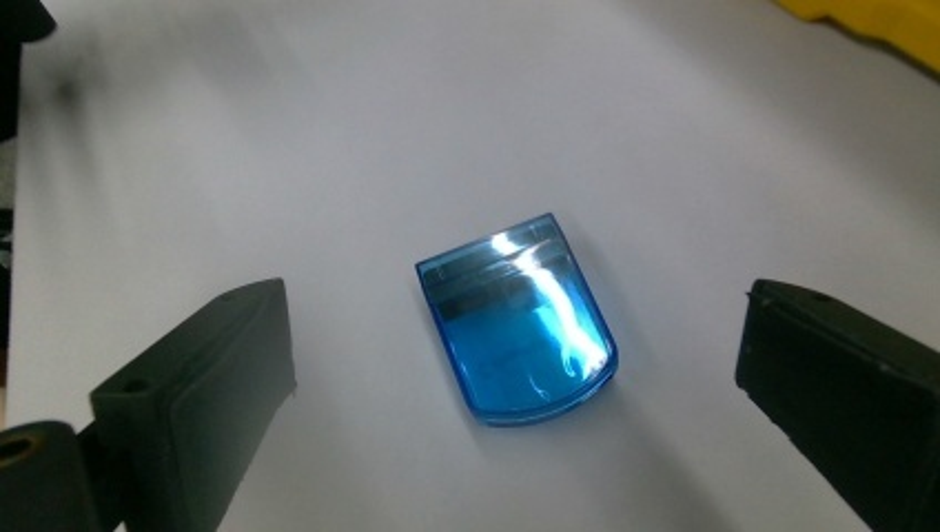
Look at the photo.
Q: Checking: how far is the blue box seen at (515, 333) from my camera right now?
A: About 14.7 centimeters
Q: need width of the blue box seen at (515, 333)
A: About 4.8 centimeters
